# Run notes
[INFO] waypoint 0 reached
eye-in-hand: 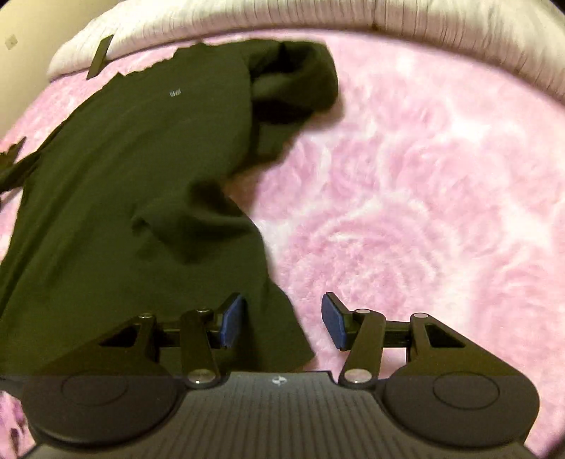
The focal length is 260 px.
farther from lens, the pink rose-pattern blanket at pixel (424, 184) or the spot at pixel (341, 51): spot at pixel (341, 51)
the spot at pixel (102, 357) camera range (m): 0.055
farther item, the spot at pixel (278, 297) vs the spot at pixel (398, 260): spot at pixel (398, 260)
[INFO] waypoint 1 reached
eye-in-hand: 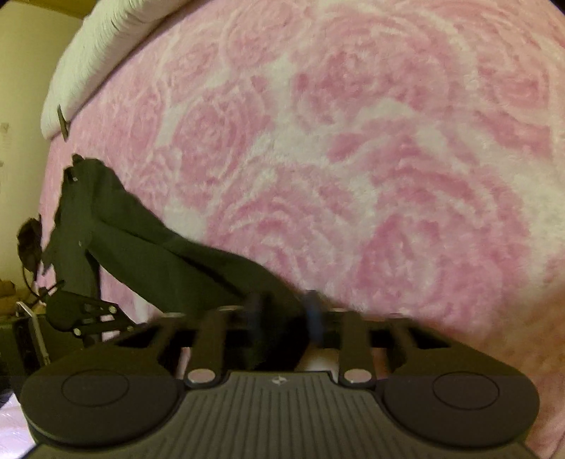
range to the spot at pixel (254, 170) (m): 0.205
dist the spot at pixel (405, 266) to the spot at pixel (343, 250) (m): 0.040
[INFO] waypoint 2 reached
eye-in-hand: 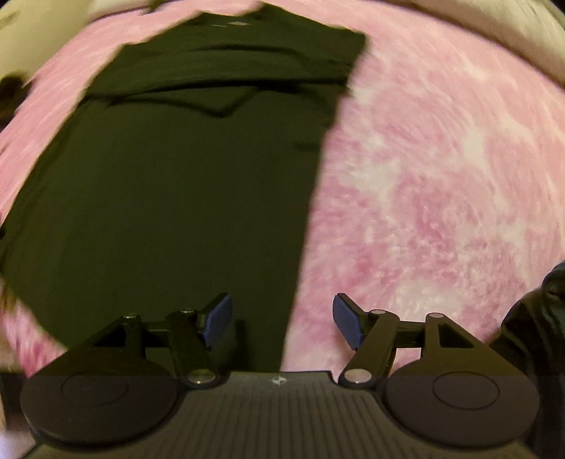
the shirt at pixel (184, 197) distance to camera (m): 0.225
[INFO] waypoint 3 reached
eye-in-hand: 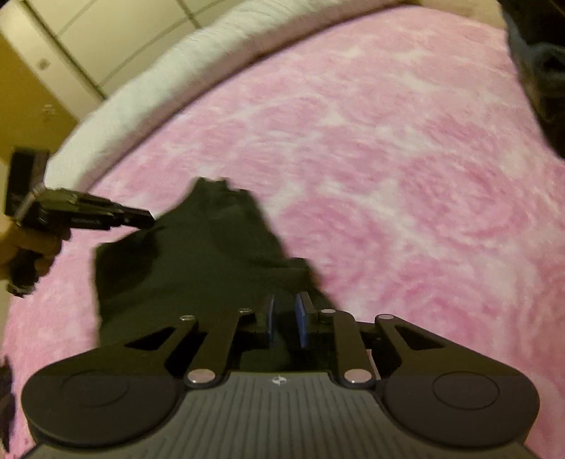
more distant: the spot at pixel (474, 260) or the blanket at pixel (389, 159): blanket at pixel (389, 159)
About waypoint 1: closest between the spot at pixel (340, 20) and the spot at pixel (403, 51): spot at pixel (403, 51)
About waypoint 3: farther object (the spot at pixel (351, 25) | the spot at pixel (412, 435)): spot at pixel (351, 25)
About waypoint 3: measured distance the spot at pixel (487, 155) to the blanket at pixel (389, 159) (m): 0.114
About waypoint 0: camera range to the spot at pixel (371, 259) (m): 0.208
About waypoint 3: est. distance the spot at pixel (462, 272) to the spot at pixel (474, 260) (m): 0.015
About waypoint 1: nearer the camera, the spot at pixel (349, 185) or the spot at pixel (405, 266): spot at pixel (405, 266)
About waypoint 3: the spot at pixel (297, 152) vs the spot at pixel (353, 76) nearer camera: spot at pixel (297, 152)
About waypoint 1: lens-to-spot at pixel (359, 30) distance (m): 0.150
